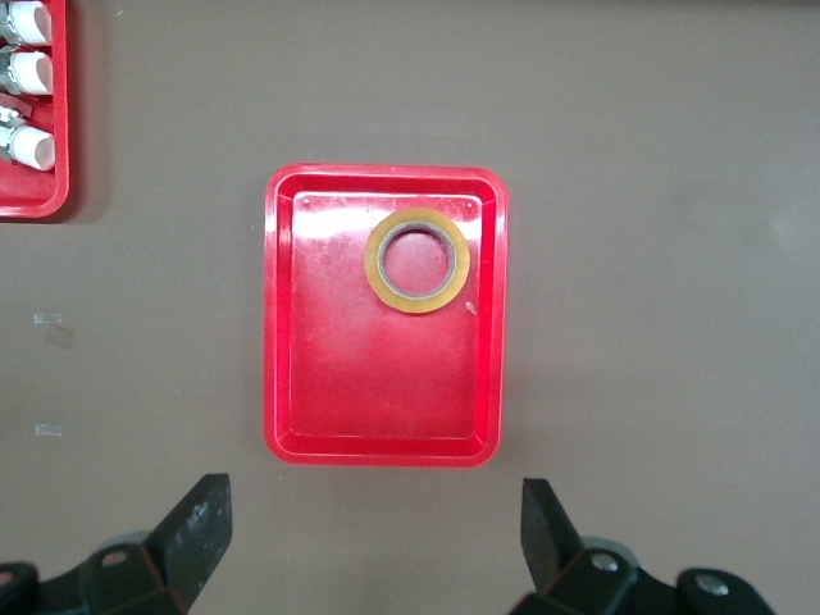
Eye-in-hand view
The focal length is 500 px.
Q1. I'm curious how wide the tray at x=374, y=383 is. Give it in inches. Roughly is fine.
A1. About 10in.

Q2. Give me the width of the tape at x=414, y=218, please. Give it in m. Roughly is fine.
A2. About 0.11m.

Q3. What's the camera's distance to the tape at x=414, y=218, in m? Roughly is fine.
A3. About 0.52m.

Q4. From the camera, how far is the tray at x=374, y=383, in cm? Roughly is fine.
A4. About 58cm.

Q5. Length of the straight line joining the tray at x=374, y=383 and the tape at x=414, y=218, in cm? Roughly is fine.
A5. About 20cm.

